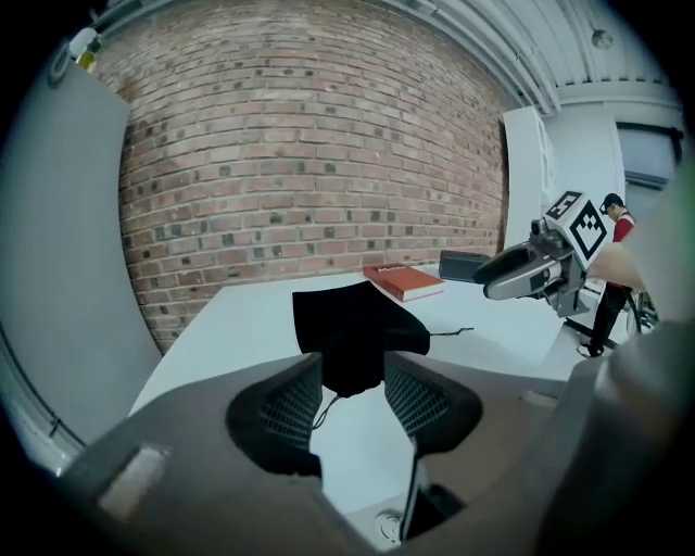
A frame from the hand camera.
What's the z-distance of the bag near [353, 331] from the camera in inches? The bag near [353, 331] lies at roughly 11.9 inches from the camera.
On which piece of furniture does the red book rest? The red book rests on the white table.
what's the real distance the bag near [353, 331] to the point at [363, 144]
In inches, please. The 3D distance between the bag near [353, 331] and the point at [363, 144] comes to 25.4 inches.
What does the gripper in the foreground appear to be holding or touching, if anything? The gripper appears to be touching or holding a black fabric item with a drawstring.
Camera-to-point at [308, 135] range in inches? The point at [308, 135] is at a depth of 17.9 inches.
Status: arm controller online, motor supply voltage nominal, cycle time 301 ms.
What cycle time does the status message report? The reported cycle time is 301 ms.
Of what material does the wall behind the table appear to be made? The wall appears to be made of brick.
How far away from the viewer does the point at [249, 303] sit in inches? From the viewpoint of this photo, the point at [249, 303] is 16.1 inches away.
